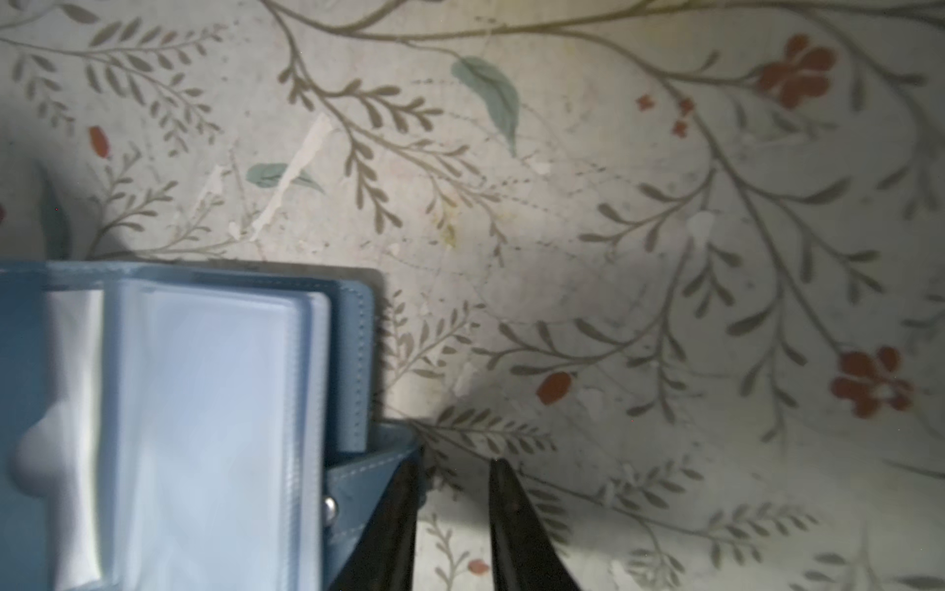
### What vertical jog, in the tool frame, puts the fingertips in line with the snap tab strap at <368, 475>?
0.003 m up.

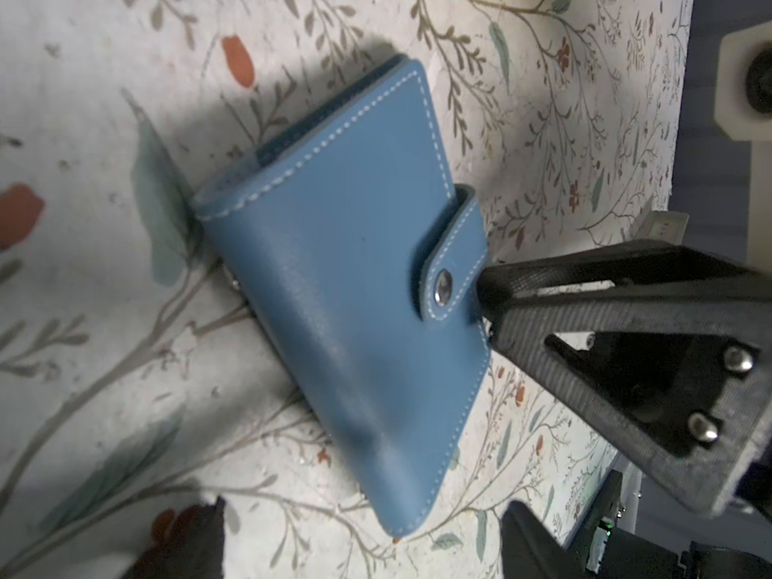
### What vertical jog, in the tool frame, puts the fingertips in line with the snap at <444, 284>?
0.030 m up.

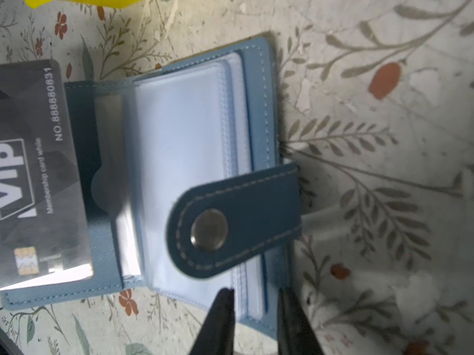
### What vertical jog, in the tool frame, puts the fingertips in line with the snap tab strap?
0.038 m up.

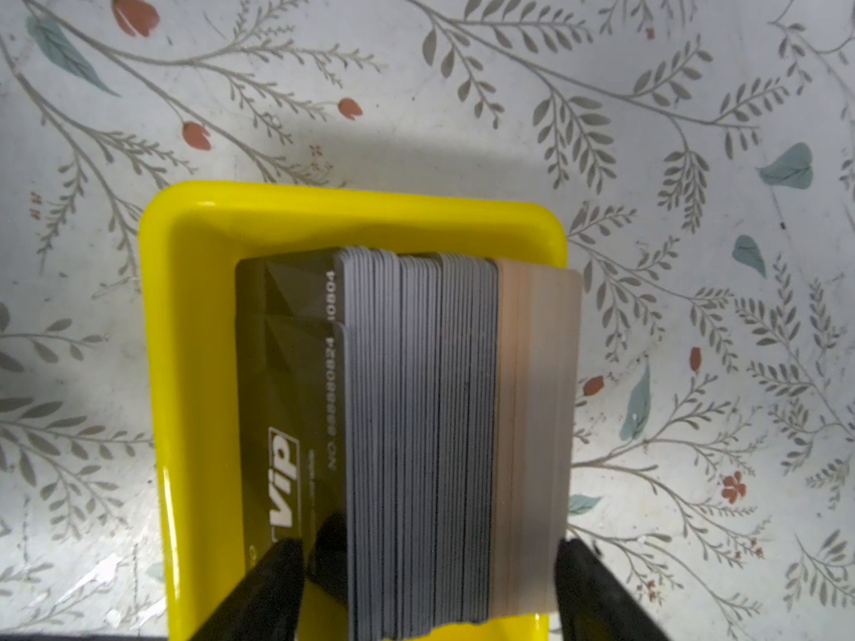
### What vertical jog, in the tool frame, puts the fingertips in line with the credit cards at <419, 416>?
0.033 m up.

